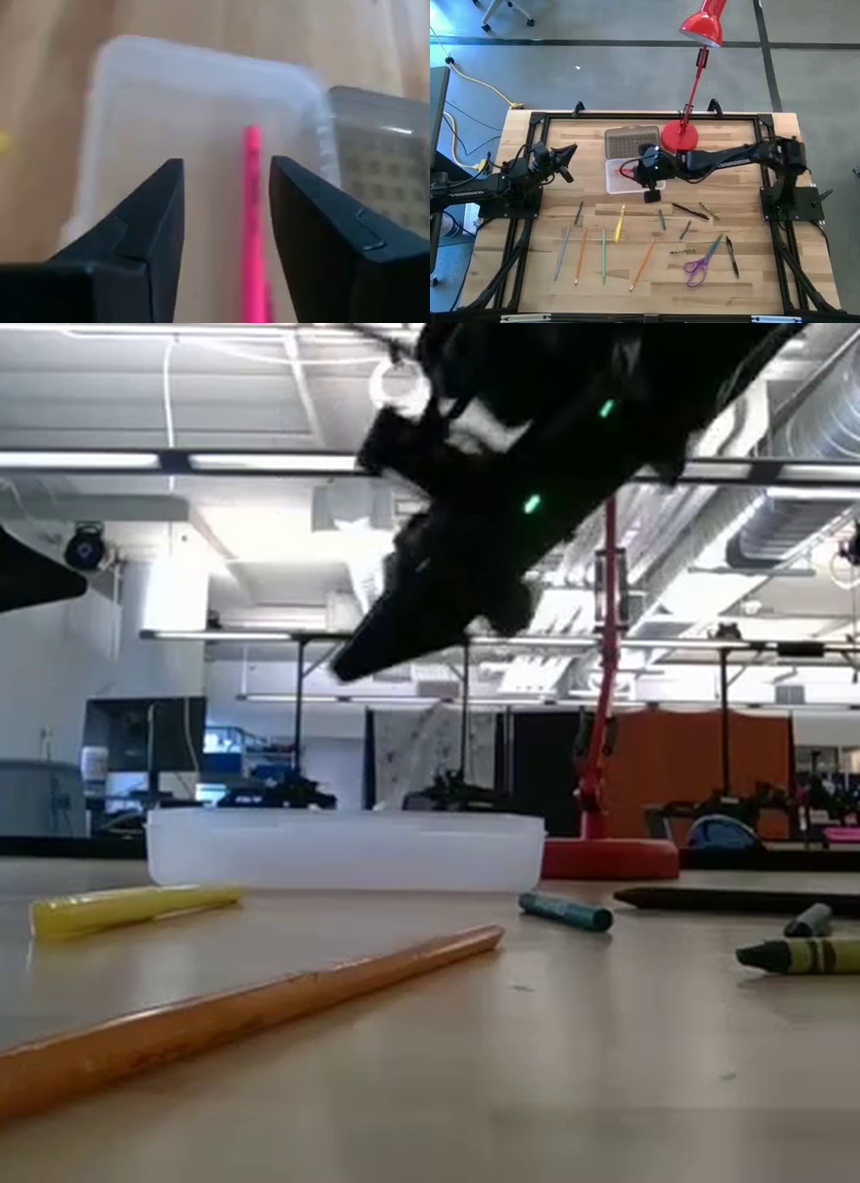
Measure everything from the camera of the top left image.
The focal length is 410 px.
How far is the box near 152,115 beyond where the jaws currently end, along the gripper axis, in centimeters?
Something like 12.1 cm.
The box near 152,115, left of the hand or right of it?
Left.
